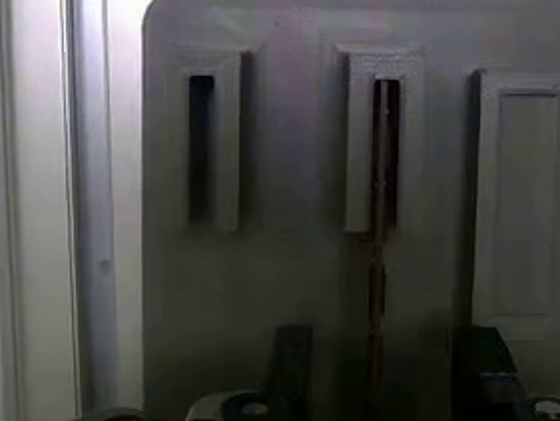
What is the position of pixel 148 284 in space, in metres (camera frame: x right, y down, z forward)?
(-0.029, 0.016, 0.181)

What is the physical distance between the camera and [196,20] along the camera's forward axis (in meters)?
0.168

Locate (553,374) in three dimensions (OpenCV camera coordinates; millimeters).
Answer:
(63, 37, 181)

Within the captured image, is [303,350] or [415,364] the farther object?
[415,364]

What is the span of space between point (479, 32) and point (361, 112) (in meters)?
0.035

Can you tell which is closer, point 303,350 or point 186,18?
point 303,350

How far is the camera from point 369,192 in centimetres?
16.8

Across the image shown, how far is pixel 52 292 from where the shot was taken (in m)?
0.190

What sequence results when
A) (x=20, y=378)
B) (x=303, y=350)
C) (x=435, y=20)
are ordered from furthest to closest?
(x=20, y=378)
(x=435, y=20)
(x=303, y=350)

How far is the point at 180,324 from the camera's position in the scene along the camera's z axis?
182 mm

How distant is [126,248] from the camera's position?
0.186m

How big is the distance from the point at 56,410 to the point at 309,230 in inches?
2.98

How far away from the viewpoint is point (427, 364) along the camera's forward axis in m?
0.180

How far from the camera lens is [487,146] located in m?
0.165

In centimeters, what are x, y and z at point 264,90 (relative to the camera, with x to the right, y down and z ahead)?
(-0.3, -2.6, 17.0)

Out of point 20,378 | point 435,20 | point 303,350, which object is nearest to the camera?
point 303,350

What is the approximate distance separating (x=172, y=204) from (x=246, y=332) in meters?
0.033

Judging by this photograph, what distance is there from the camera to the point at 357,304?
0.586 feet

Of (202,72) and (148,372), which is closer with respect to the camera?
(202,72)

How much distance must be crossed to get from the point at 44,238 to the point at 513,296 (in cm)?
10.7

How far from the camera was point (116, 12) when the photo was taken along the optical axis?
17.8 centimetres

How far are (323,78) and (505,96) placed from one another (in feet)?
0.128

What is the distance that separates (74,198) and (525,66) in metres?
0.106
